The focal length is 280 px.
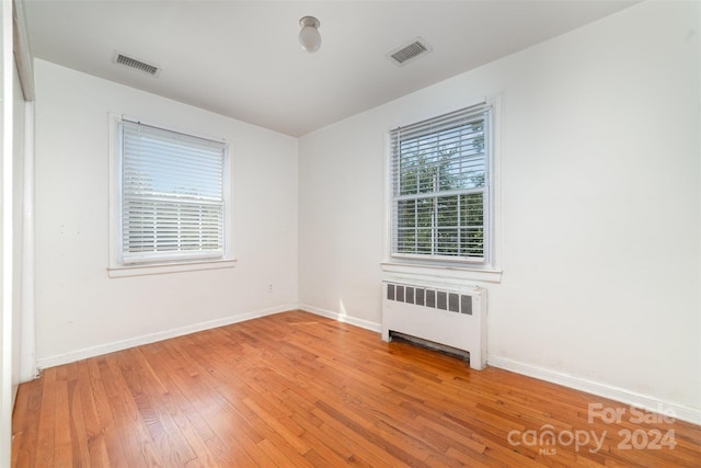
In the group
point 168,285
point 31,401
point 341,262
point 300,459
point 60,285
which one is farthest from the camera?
point 341,262

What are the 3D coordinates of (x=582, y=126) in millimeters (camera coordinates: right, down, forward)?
(1778, -824, 2184)

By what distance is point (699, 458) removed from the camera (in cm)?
152

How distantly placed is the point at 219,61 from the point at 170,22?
489mm

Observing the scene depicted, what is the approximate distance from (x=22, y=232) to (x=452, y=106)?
3.97 meters

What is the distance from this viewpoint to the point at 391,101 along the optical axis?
3.35 metres

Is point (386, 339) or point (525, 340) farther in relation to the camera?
point (386, 339)

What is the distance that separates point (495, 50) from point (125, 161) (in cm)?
374

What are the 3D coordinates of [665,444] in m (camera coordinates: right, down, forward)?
(1.80, 1.20, 1.62)

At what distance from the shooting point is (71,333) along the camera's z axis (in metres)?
2.67

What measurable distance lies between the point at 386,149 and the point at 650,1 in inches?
88.7

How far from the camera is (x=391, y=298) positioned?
309 cm

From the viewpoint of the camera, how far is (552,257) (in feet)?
7.57

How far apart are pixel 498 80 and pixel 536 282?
5.93 ft

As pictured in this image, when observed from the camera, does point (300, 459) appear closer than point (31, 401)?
Yes

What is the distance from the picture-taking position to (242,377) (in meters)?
2.39

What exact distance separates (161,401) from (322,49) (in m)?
2.99

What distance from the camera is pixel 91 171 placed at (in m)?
2.79

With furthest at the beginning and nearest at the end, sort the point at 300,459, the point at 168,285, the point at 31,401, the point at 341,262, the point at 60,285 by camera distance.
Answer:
the point at 341,262
the point at 168,285
the point at 60,285
the point at 31,401
the point at 300,459

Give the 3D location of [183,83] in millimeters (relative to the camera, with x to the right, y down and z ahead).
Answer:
(-1730, -1554, 2947)

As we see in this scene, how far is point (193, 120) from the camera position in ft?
11.4

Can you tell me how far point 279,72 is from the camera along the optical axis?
108 inches
